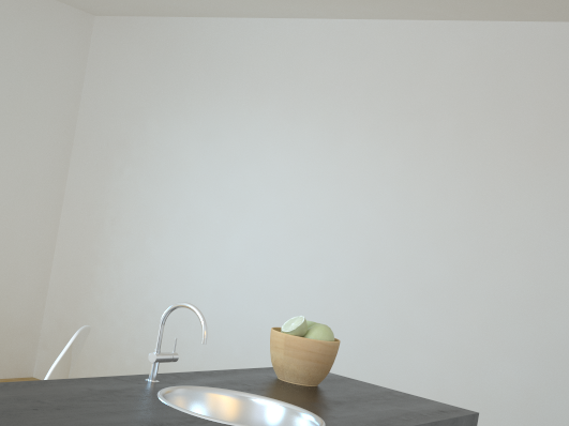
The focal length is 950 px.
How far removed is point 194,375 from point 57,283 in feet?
14.5

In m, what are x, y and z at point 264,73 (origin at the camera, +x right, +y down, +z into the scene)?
(-0.13, -0.89, 6.06)

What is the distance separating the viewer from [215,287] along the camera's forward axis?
6086 mm

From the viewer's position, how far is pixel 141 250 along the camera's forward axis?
21.1ft

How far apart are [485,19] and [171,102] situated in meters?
2.18

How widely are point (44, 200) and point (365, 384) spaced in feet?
13.8

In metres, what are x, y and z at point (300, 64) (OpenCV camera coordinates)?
(0.10, -0.92, 5.93)

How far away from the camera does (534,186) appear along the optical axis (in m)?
5.13

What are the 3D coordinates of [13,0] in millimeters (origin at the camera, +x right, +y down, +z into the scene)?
(-1811, -1426, 6187)

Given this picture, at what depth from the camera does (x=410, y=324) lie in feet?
17.7

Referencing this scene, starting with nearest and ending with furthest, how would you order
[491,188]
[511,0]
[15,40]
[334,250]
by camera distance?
[511,0] < [491,188] < [334,250] < [15,40]

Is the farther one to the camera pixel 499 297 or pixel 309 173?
pixel 309 173

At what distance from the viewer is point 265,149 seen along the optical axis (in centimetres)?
600

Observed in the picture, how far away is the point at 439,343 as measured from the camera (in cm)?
531

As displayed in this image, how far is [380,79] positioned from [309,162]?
0.65 metres

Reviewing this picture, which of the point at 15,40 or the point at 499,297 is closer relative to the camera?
the point at 499,297

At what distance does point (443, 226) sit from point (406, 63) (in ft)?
3.19

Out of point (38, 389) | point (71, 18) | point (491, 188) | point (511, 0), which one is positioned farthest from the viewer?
point (71, 18)

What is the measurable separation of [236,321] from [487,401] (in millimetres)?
1628

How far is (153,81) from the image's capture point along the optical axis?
652 cm

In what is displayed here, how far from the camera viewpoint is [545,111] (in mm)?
5145

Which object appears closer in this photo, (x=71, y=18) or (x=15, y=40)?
(x=15, y=40)

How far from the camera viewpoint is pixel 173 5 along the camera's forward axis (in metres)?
6.14
